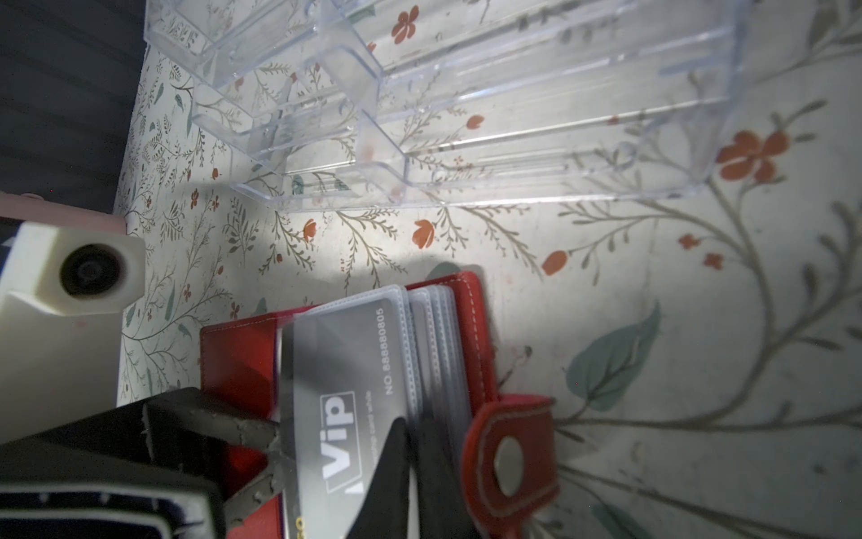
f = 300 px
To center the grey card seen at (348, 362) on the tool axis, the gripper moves one inch left and one inch up.
